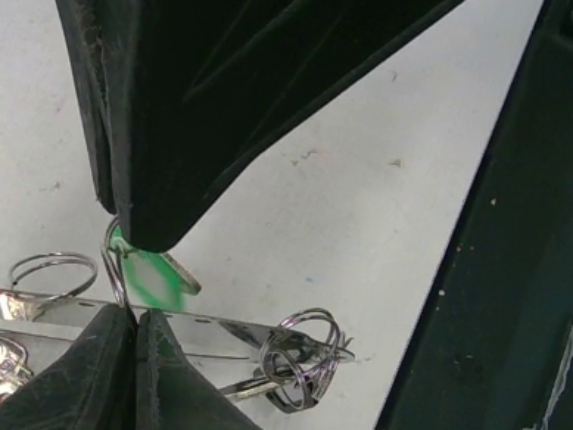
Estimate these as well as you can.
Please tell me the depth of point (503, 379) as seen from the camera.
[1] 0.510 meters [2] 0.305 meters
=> [2]
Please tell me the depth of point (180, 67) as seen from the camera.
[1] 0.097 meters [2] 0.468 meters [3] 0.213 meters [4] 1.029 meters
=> [1]
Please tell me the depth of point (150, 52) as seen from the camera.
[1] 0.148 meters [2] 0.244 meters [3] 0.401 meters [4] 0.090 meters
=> [4]
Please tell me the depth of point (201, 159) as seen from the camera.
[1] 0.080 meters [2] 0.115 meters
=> [2]
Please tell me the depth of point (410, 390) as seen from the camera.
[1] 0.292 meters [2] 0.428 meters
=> [1]
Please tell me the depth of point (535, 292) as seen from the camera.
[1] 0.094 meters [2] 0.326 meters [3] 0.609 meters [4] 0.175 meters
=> [2]
